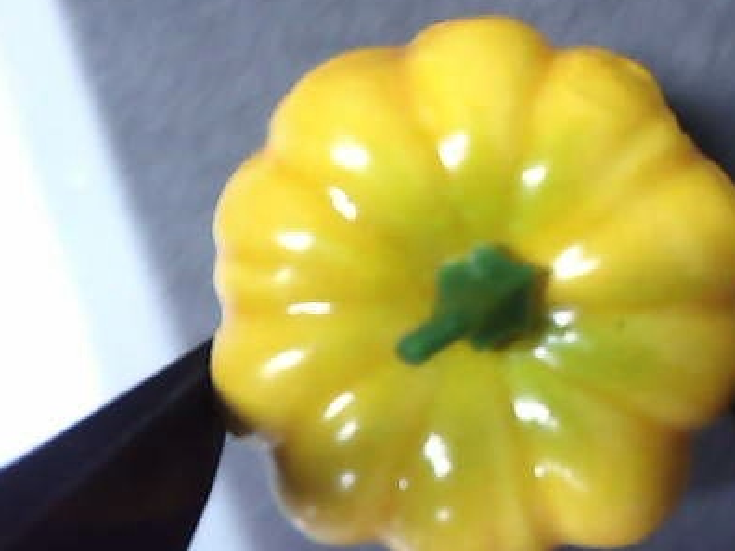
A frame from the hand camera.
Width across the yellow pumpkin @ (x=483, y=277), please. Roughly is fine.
Approximately 7 cm.
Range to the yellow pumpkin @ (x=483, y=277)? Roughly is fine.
9 cm or so.
